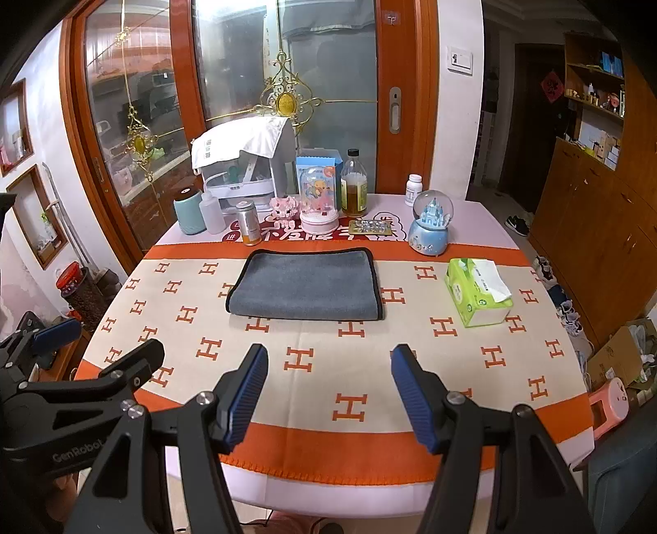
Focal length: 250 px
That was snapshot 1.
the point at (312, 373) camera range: 385 millimeters
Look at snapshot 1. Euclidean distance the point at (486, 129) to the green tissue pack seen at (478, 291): 3307 millimeters
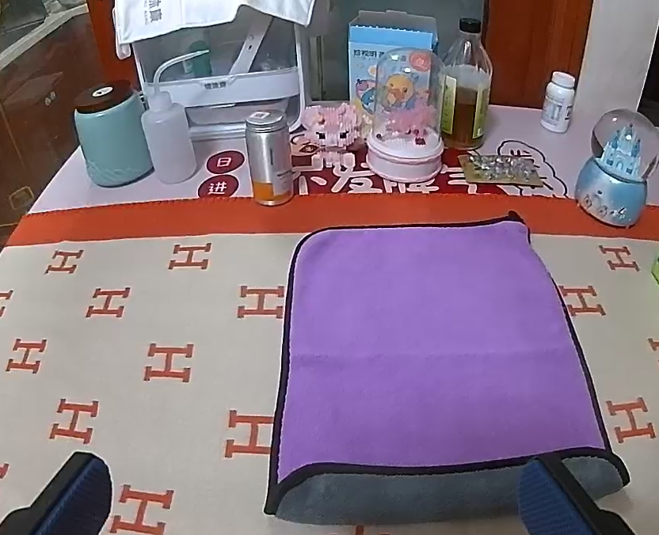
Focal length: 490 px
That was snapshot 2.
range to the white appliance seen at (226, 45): 649 millimeters
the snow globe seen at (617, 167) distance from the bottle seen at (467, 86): 235 millimeters
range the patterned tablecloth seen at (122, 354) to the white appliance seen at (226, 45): 461 millimeters
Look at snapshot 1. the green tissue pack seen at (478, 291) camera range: 408 millimeters
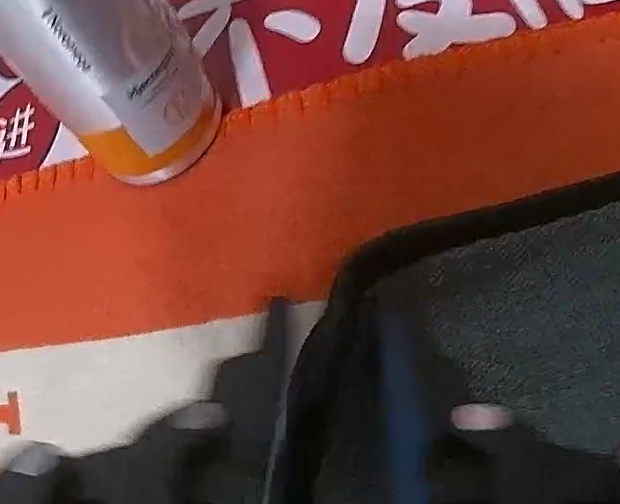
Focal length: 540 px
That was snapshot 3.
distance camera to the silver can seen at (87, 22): 128 millimeters
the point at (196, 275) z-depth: 173 millimeters
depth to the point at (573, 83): 164 millimeters
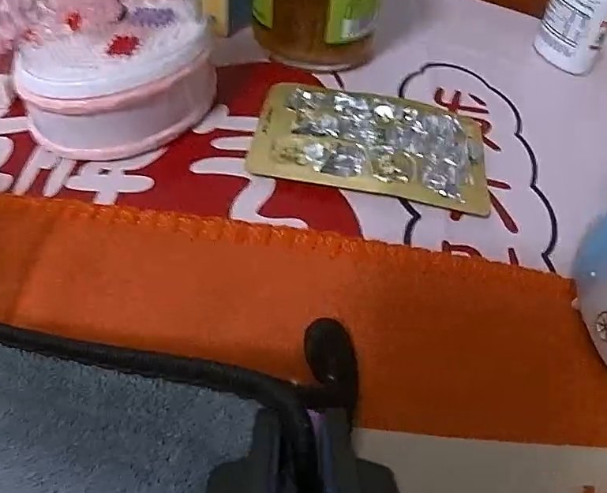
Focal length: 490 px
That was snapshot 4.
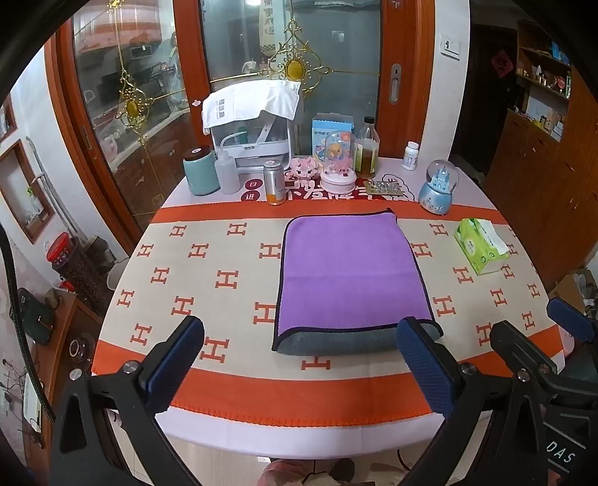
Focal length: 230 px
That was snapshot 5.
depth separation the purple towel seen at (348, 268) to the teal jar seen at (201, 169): 149 millimeters
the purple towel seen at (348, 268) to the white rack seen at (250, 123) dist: 514 millimeters
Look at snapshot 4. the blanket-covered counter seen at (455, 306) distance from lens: 189 millimeters
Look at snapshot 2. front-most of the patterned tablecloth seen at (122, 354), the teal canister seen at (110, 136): the patterned tablecloth
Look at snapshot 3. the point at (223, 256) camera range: 173 millimeters
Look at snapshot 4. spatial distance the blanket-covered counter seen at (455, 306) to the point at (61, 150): 197 millimeters
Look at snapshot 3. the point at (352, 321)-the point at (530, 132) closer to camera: the point at (352, 321)
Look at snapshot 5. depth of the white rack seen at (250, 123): 608 millimeters
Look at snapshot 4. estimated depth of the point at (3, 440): 129 millimeters
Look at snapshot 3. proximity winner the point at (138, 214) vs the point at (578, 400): the point at (578, 400)
